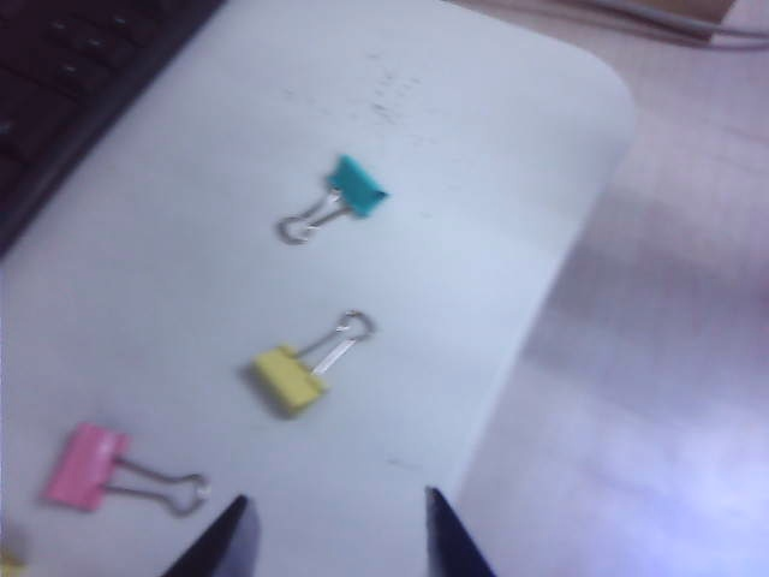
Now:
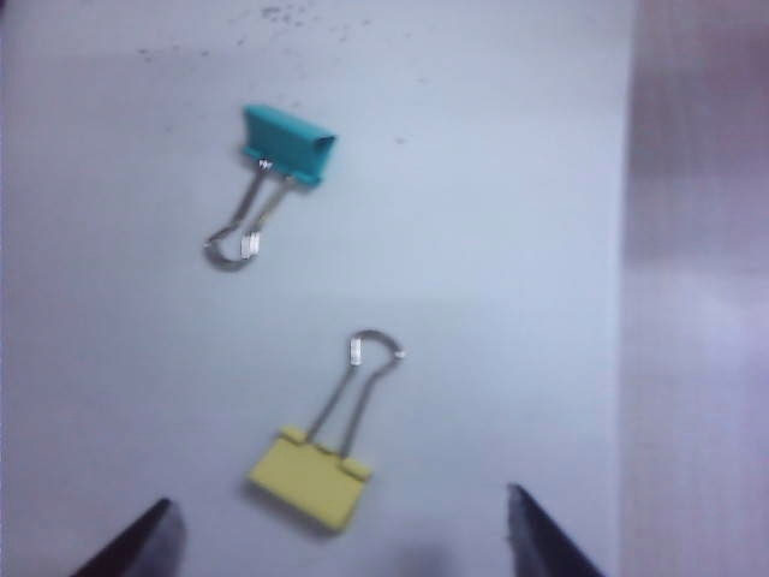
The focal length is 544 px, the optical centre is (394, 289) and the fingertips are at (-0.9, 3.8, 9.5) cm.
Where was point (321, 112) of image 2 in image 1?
[386, 177]
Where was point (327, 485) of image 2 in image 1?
[299, 385]
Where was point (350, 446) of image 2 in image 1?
[321, 371]
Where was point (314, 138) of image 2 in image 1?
[376, 189]
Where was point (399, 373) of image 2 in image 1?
[368, 342]
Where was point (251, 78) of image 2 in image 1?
[351, 141]
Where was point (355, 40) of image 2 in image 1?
[422, 146]
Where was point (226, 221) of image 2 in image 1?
[297, 214]
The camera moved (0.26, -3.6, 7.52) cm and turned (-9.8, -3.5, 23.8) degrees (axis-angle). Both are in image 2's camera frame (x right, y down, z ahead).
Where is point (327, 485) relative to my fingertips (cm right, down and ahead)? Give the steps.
Match in image 1: (299, 385)
Lens distortion: small
Corrected for the turn = (299, 385) rotated by (9.8, 3.5, -23.8) degrees = (360, 316)
Shift in y = 316 - 485 = -169 px
Pixels from centre = 316 - 289 = 27 px
Depth = (focal length * move down - pixels from centre * move ahead) / shift = (544 * (-3.6) - 27 * 7.52) / (-169) = (-1958.4 - 203.04) / (-169) = -2161.44 / (-169) = 12.8 cm
Right of the camera = (x - centre x) * depth / focal length = (327 - 394) * 12.8 / 544 = -1.6 cm
Down from the camera = (y - centre y) * depth / focal length = (485 - 289) * 12.8 / 544 = 4.6 cm
Offset = (right, down, depth) - fingertips = (-1.6, 4.6, 12.8) - (-0.9, 3.8, 9.5) = (-0.7, 0.8, 3.3) cm
Is that point where the fingertips would close? no
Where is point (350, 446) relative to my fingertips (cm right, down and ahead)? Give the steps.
Match in image 1: (321, 371)
Lens distortion: small
Corrected for the turn = (321, 371) rotated by (9.8, 3.5, -23.8) degrees = (374, 295)
Shift in y = 295 - 446 = -151 px
Pixels from centre = 295 - 289 = 6 px
Depth = (focal length * move down - pixels from centre * move ahead) / shift = (544 * (-3.6) - 6 * 7.52) / (-151) = (-1958.4 - 45.12) / (-151) = -2003.52 / (-151) = 13.3 cm
Right of the camera = (x - centre x) * depth / focal length = (350 - 394) * 13.3 / 544 = -1.1 cm
Down from the camera = (y - centre y) * depth / focal length = (446 - 289) * 13.3 / 544 = 3.8 cm
Offset = (right, down, depth) - fingertips = (-1.1, 3.8, 13.3) - (-0.9, 3.8, 9.5) = (-0.2, 0.0, 3.8) cm
Is that point where the fingertips would close? no
